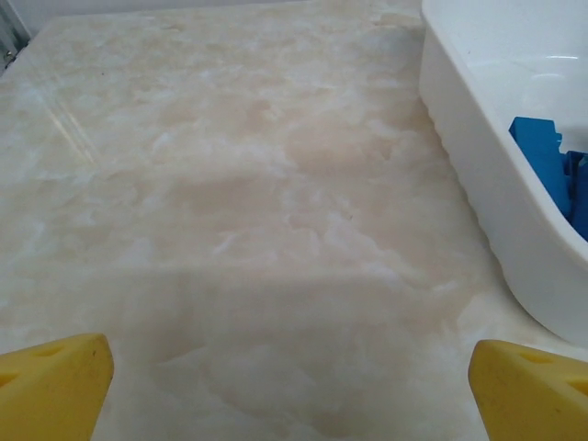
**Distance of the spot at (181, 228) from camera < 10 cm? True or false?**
False

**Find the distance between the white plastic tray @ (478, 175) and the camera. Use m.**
0.181 m

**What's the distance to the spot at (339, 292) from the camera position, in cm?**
18.1 cm

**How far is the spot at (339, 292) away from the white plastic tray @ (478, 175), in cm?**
9.1 cm

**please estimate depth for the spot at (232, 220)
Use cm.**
21.2 cm

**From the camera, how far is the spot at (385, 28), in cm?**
33.5 cm

